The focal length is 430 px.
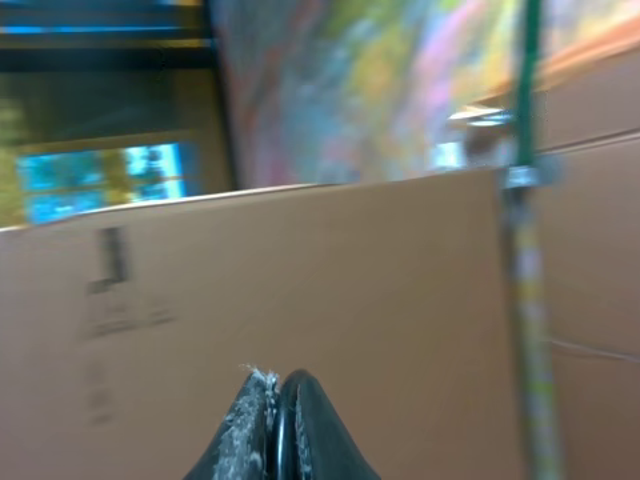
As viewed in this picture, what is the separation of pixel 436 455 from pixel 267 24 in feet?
5.040

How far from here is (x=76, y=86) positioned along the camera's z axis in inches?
107.51

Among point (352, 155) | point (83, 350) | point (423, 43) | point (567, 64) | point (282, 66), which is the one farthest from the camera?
point (282, 66)

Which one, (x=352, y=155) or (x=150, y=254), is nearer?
(x=150, y=254)

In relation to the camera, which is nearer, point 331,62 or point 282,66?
point 331,62

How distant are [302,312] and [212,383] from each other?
5.69 inches

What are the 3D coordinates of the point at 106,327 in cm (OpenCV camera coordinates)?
(-24.6, 10.0, 48.2)

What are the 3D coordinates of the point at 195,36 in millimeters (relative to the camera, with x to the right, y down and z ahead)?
(-845, -1378, 2865)

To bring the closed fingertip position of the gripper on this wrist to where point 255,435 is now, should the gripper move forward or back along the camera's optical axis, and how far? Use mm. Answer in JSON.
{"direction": "back", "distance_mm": 28}

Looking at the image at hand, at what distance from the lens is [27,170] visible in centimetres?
265.0

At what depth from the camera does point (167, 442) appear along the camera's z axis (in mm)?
518

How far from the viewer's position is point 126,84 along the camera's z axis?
283.0 cm

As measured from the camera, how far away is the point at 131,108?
112.21 inches

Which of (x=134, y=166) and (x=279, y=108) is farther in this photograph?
(x=134, y=166)

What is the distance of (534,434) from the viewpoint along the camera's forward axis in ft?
2.453

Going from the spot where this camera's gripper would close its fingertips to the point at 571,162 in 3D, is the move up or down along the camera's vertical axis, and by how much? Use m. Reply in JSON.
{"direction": "up", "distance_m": 0.146}

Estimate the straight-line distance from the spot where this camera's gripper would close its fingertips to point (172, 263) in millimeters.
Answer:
443

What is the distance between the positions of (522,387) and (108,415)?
0.631 metres

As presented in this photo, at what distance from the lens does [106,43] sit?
2708mm

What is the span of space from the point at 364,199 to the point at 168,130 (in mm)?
2684

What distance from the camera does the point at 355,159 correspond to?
1.243 meters

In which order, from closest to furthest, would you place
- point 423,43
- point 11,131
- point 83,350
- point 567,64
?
point 83,350, point 567,64, point 423,43, point 11,131

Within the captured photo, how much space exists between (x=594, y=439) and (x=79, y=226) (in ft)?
2.615

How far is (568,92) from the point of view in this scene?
627mm

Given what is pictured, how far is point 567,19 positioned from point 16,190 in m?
3.033

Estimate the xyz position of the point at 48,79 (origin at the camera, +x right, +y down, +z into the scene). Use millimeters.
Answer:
(-1759, -1042, 2673)

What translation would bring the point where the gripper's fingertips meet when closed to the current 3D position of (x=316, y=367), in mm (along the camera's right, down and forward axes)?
(1, 139, 496)
